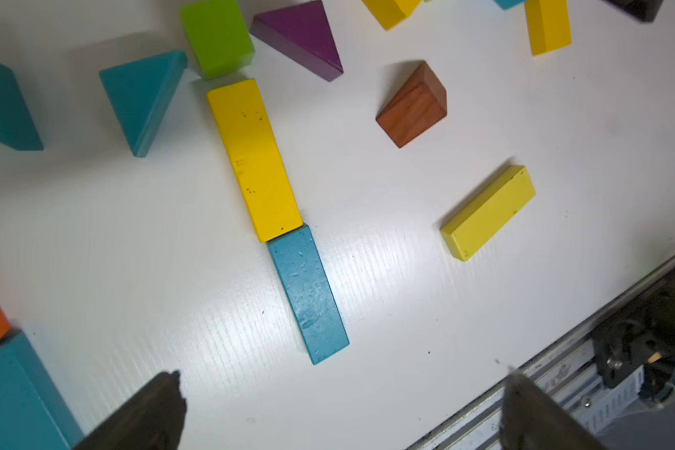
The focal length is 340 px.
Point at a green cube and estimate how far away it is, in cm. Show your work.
Location: (213, 22)
Edges: (191, 46), (245, 25)
Size in the image = sqrt((245 - 191)^2 + (46 - 25)^2) = 58 px
Physical size ≈ 3.0 cm
Distance from the camera = focal length * physical size / size in the image = 340 * 3.0 / 58 = 17.6 cm
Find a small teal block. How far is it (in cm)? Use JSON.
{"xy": [1, 384], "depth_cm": 17.3}
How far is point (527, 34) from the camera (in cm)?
28.2
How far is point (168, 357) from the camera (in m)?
0.214
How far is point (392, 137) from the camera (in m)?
0.248
